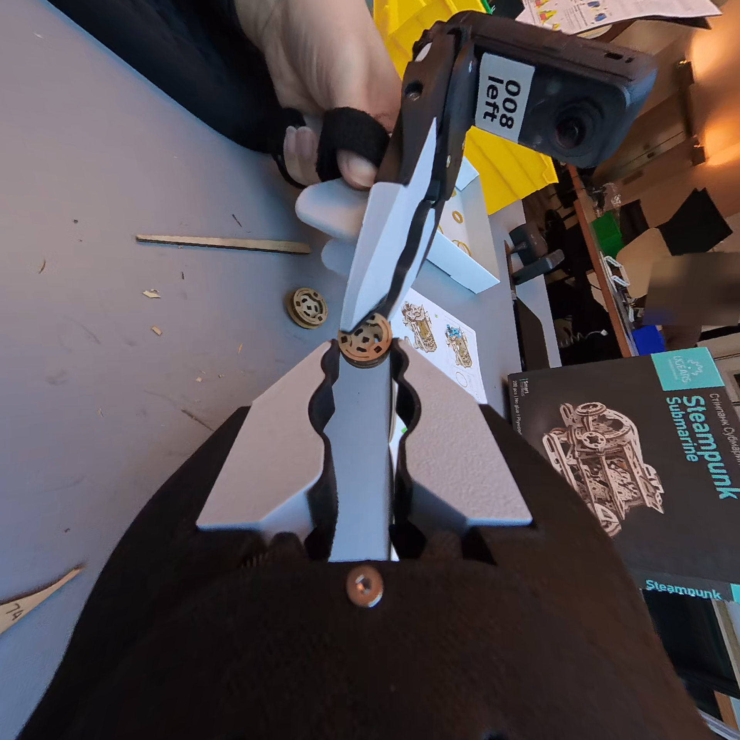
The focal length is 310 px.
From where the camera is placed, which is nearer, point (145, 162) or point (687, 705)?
point (687, 705)

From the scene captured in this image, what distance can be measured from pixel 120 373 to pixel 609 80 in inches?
9.80

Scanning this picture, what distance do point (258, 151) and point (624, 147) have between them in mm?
6521

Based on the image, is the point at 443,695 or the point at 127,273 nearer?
the point at 443,695

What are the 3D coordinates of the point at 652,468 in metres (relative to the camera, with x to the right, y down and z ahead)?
(0.242, 0.085, 0.266)

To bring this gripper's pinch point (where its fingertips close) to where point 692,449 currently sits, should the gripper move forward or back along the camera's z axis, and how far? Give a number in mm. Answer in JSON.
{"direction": "forward", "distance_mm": 105}

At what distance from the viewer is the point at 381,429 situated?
22.5 centimetres

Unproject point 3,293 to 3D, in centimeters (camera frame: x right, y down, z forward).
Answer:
(-13.6, -2.8, 11.6)

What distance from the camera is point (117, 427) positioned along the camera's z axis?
12.7 cm

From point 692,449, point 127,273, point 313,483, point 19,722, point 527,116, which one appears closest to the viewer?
point 313,483

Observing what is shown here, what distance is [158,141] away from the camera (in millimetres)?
173

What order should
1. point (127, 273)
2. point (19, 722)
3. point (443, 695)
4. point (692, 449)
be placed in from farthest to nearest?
point (692, 449), point (127, 273), point (19, 722), point (443, 695)

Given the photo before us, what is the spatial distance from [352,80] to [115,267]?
0.146 m

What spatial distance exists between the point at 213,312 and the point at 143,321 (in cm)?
3.2

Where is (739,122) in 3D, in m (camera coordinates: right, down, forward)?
(5.394, -3.606, 4.529)

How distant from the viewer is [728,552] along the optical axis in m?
0.224

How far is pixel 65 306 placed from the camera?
0.126 metres

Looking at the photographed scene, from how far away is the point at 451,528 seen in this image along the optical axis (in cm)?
6.5

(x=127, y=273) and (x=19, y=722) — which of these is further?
(x=127, y=273)

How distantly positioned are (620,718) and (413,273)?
0.178m

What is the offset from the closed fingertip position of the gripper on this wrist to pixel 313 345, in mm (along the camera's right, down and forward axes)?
(-36, -3, 52)

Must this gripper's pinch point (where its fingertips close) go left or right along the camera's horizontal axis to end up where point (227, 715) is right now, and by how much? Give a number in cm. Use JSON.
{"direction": "left", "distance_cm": 1.6}

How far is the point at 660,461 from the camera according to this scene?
266 mm

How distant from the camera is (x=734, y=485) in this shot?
23.7 cm

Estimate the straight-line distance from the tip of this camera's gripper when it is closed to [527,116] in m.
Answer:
0.154

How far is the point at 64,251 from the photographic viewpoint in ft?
0.431

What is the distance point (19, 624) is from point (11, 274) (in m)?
0.121
